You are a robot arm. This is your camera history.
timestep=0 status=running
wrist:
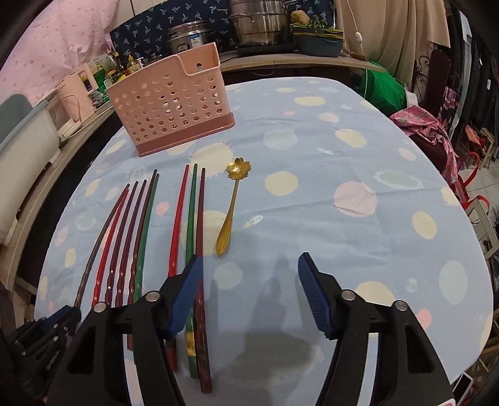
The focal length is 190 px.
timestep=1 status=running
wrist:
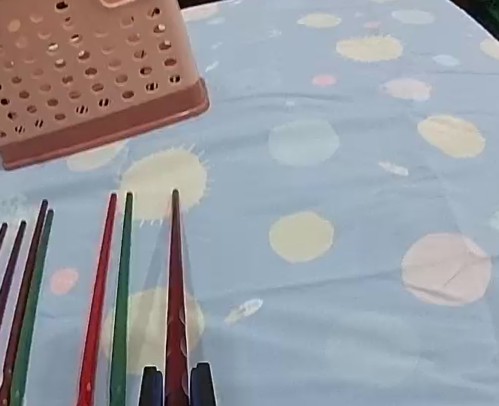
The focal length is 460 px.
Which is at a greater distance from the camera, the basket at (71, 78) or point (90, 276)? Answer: the basket at (71, 78)
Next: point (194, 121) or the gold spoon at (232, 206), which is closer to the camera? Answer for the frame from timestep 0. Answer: the gold spoon at (232, 206)
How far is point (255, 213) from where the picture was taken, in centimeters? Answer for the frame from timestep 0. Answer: about 18.5 centimeters
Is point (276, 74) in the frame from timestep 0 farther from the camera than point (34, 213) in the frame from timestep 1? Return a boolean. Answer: true
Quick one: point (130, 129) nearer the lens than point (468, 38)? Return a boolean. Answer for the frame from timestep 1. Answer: true
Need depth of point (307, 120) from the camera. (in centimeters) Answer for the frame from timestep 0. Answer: about 27.2 centimeters
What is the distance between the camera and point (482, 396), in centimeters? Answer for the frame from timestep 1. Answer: about 16.9 centimeters
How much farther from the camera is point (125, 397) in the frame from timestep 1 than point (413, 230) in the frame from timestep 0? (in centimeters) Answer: 5.4 centimeters
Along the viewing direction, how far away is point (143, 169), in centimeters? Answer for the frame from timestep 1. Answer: about 31.7 centimeters
